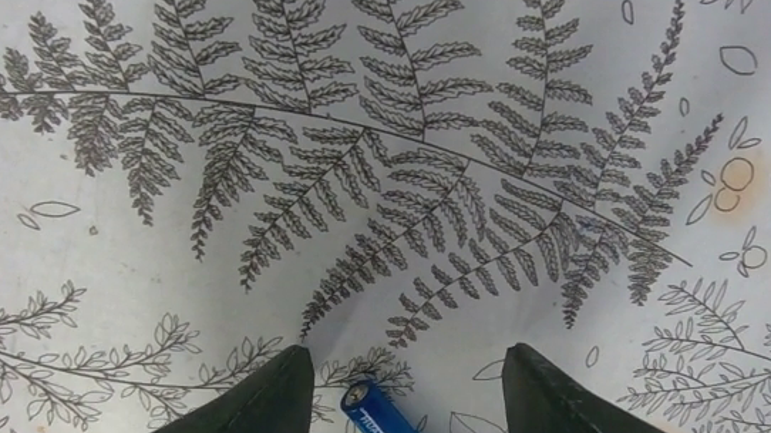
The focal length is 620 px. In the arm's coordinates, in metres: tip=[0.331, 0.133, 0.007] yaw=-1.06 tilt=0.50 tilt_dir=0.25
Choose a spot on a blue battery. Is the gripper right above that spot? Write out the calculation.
Blue battery: pixel (367, 409)
Going straight down, the gripper lands at: (404, 348)
Error right in the picture ≈ -0.010 m
Error up in the picture ≈ -0.014 m
Picture right, in the arm's axes = (cos(yaw), sin(yaw)) = (cos(-1.06), sin(-1.06)) = (0.489, -0.872)
Picture up, in the arm's axes = (-sin(yaw), cos(yaw)) = (0.872, 0.489)
Move = error right × picture right + error up × picture up = -0.010 × (0.489, -0.872) + (-0.014) × (0.872, 0.489) = (-0.017, 0.002) m
Goal = tip + move = (0.331, 0.133) + (-0.017, 0.002) = (0.314, 0.135) m
Distance to move = √((-0.017)² + 0.002²) = 0.017 m
Lined up (within 0.02 m)? 0.017 < 0.02, so yes
